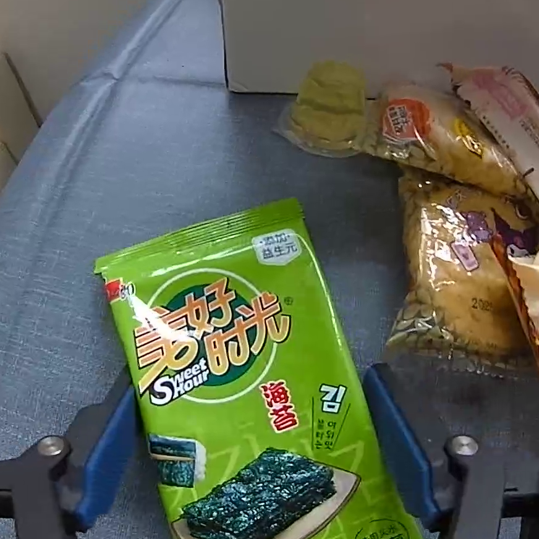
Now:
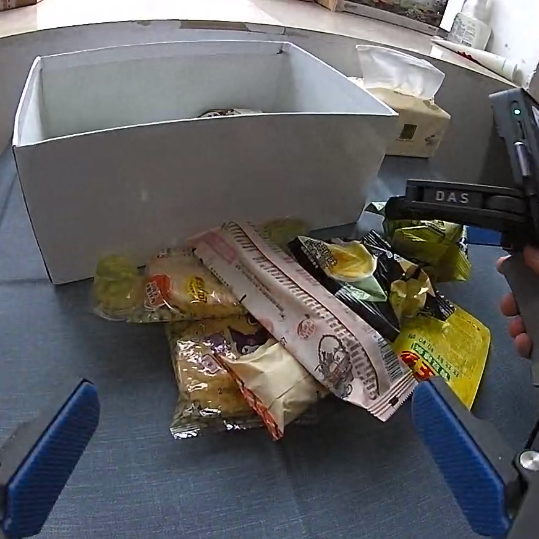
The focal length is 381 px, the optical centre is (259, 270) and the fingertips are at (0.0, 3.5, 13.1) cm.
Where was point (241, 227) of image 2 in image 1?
[526, 79]
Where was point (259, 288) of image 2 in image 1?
out of view
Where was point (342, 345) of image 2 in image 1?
out of view
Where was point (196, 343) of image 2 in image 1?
[447, 217]
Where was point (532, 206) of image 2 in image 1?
out of view
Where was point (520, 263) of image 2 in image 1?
out of view
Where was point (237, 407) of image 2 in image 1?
[492, 337]
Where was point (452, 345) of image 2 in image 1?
out of view
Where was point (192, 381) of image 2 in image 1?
[438, 274]
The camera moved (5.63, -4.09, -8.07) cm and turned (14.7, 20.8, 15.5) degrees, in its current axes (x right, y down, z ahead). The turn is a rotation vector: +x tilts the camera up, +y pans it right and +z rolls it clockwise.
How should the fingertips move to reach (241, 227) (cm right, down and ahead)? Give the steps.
In image 1: (526, 79)
Lens distortion: too large to triangulate
Depth by eye ≈ 25.7 cm
Right of the camera = (x - centre x) * depth / focal length = (241 - 259) * 25.7 / 381 = -1.2 cm
Down from the camera = (y - centre y) * depth / focal length = (227 - 270) * 25.7 / 381 = -2.9 cm
Offset = (right, down, depth) - fingertips = (-1.2, -2.9, 25.7) - (0.0, 3.5, 13.1) = (-1.2, -6.4, 12.6) cm
Is that point where the fingertips would close? no
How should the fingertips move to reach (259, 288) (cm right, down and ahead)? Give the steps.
In image 1: out of view, so can't triangulate
Depth by eye ≈ 23.1 cm
Right of the camera = (x - centre x) * depth / focal length = (259 - 259) * 23.1 / 381 = 0.0 cm
Down from the camera = (y - centre y) * depth / focal length = (288 - 270) * 23.1 / 381 = 1.1 cm
Offset = (right, down, depth) - fingertips = (0.0, 1.1, 23.1) - (0.0, 3.5, 13.1) = (0.0, -2.4, 10.0) cm
Is that point where the fingertips would close? no
